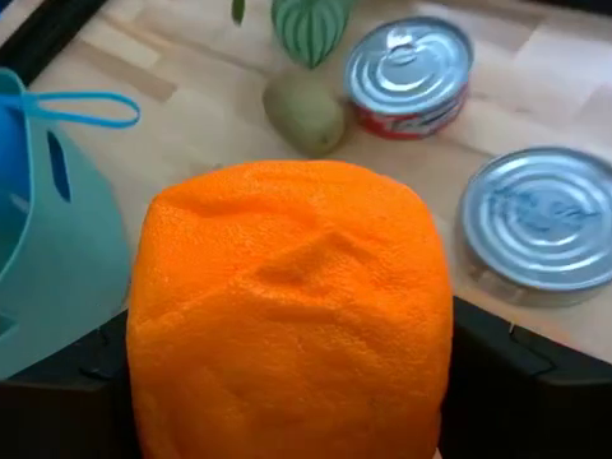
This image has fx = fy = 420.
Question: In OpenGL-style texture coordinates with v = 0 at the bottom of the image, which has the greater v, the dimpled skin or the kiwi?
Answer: the kiwi

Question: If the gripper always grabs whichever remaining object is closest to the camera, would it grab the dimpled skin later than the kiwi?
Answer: no

